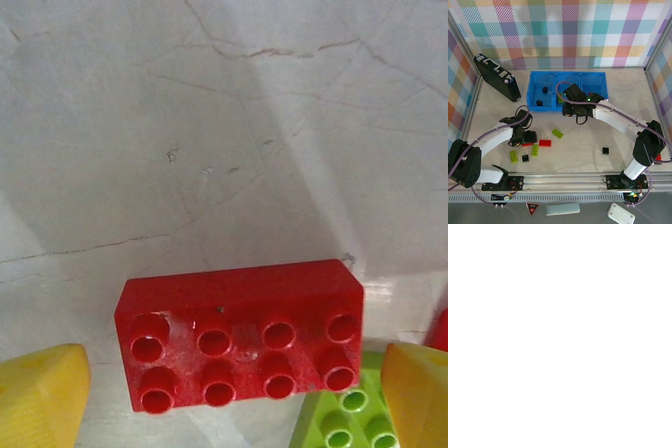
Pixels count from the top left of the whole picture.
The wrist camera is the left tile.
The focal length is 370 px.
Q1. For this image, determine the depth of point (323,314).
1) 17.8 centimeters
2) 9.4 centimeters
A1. 2

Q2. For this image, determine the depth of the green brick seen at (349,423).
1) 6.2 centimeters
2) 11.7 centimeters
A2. 2

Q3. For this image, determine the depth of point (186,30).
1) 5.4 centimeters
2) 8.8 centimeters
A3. 2

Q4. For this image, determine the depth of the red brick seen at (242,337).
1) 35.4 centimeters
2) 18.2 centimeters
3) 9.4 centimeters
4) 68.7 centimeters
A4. 3

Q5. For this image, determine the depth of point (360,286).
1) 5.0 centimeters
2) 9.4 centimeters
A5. 2

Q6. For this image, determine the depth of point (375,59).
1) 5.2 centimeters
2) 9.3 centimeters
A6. 2

